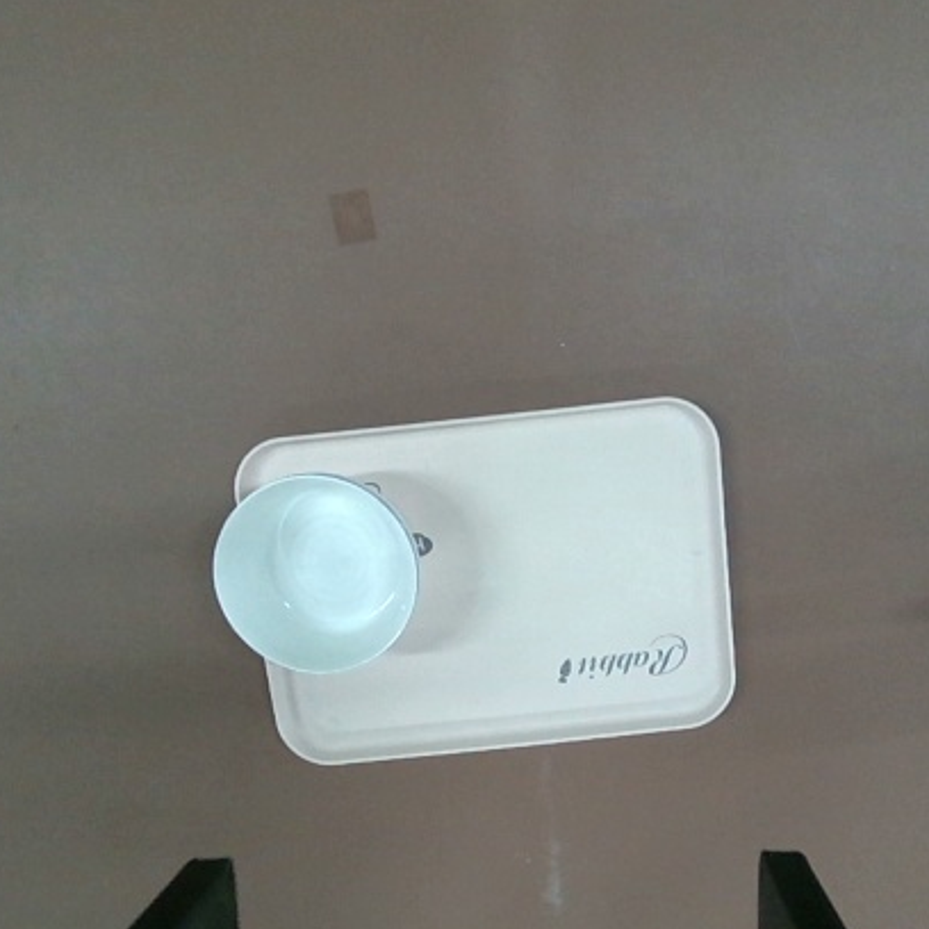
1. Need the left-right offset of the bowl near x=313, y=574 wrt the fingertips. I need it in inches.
5.7 in to the left.
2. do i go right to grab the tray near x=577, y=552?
Yes.
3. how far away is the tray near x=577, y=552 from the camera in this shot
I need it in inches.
22.6 in.
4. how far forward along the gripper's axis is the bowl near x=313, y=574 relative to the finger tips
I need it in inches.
15.4 in.
